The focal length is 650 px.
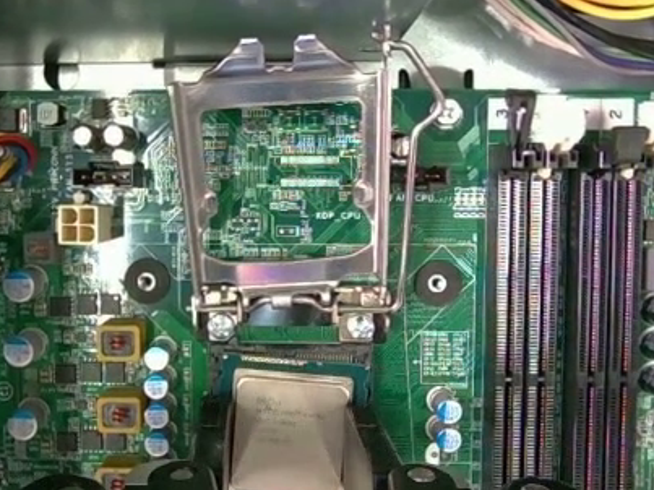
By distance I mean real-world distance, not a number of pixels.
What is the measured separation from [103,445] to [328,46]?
118mm

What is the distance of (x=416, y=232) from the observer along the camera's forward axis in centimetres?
16.8

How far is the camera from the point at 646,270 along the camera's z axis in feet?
0.557

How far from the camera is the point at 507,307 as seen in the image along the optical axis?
0.168 m

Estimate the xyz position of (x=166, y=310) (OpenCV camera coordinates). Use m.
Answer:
(-0.042, 0.017, 0.165)

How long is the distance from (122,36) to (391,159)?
0.068 meters

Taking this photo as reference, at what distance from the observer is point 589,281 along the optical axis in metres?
0.166

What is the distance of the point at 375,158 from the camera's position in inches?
5.72

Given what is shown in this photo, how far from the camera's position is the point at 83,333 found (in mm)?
163

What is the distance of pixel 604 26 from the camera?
171 mm

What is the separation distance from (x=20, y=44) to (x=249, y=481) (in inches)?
4.70

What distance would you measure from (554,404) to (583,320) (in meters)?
0.023

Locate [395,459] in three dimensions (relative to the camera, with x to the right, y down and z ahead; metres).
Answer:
(0.013, 0.041, 0.126)

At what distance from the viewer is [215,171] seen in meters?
0.163

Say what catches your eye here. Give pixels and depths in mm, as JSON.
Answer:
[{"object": "green motherboard", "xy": [463, 362], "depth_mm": 171}, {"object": "open load plate", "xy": [189, 190], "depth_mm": 144}, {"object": "cpu", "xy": [292, 434], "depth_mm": 161}]
